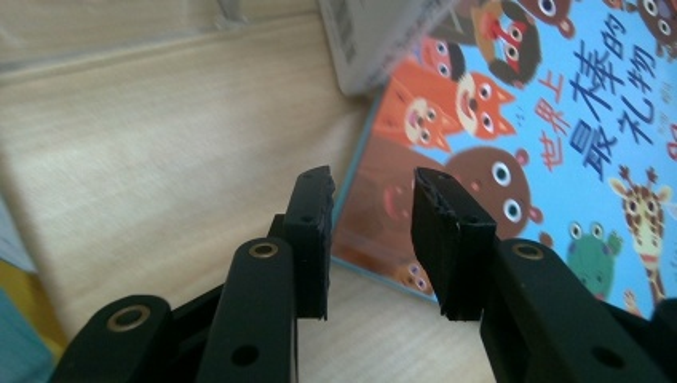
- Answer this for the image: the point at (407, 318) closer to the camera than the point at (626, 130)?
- Yes
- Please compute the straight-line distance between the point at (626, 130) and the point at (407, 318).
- 15.6 centimeters
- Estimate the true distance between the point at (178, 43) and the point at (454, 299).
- 12.5 centimeters
